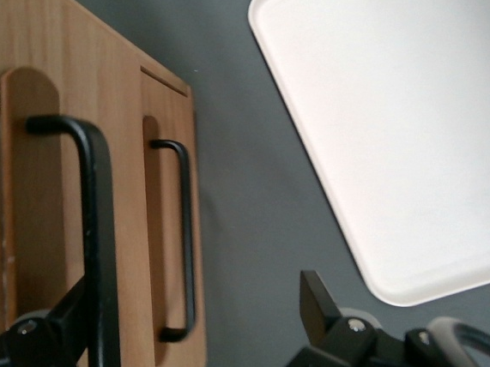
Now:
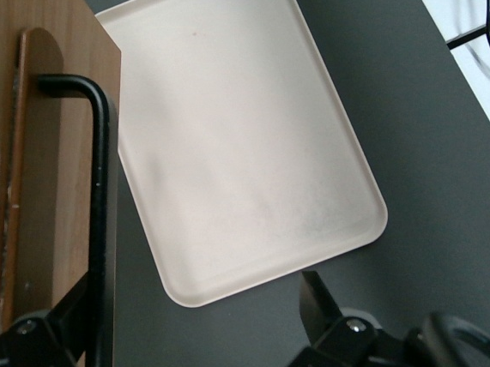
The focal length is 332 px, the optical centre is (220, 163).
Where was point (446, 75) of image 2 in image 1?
out of view
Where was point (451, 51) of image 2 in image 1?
out of view
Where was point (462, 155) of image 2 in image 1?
out of view
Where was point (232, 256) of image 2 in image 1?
[447, 250]
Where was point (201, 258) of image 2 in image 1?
[407, 252]
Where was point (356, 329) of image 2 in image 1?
on the gripper
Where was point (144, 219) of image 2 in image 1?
[337, 212]
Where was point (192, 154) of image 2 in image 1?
[388, 137]
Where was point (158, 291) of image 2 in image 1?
[359, 288]
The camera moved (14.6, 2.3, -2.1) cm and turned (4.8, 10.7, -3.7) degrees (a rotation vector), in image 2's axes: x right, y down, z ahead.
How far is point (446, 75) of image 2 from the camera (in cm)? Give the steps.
In image 1: out of view, so can't triangulate
Depth ≈ 39.6 cm
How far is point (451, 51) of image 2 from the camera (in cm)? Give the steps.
In image 1: out of view, so can't triangulate
Depth ≈ 41.8 cm
